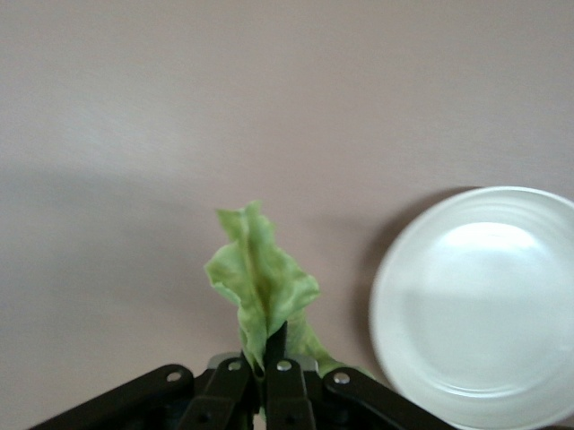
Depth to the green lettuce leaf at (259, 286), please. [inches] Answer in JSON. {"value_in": 5.4}
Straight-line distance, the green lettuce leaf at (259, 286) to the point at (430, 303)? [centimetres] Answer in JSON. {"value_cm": 19.3}
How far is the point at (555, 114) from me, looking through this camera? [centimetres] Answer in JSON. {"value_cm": 26.9}
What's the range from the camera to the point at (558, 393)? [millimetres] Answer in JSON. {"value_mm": 278}
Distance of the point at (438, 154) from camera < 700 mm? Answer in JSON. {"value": true}
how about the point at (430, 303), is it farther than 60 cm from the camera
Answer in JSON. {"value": false}
